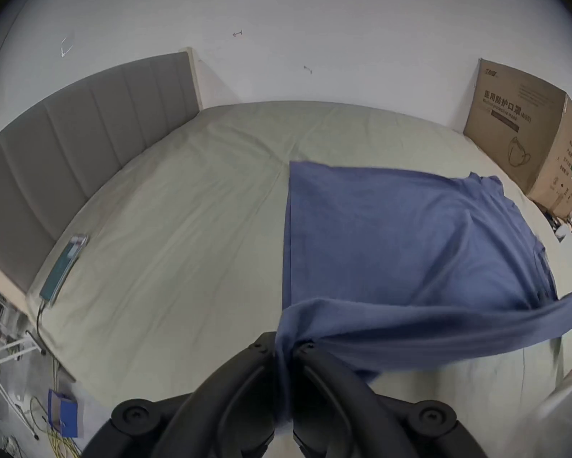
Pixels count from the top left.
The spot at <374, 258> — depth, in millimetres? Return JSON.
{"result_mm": 246}
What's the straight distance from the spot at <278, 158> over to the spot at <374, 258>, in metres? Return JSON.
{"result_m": 0.302}
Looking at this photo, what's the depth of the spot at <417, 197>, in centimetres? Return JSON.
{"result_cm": 33.5}
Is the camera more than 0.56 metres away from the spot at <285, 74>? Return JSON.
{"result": true}
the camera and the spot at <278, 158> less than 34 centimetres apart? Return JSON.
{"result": false}
